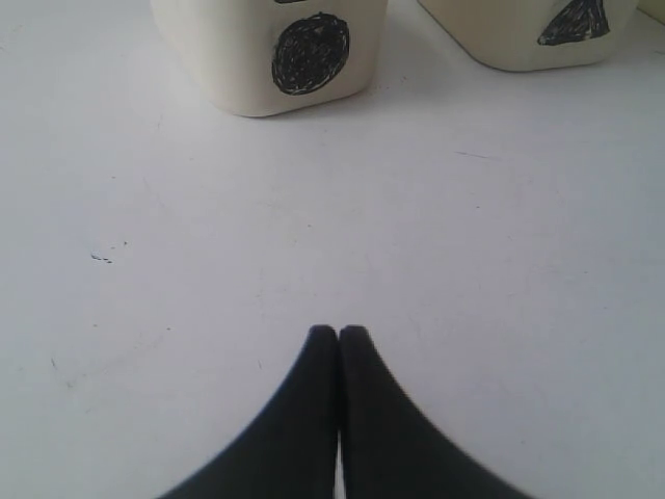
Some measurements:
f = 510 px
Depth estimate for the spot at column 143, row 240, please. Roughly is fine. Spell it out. thirty-one centimetres
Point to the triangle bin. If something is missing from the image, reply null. column 540, row 31
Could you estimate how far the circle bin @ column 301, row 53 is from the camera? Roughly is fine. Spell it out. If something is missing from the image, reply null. thirty-eight centimetres
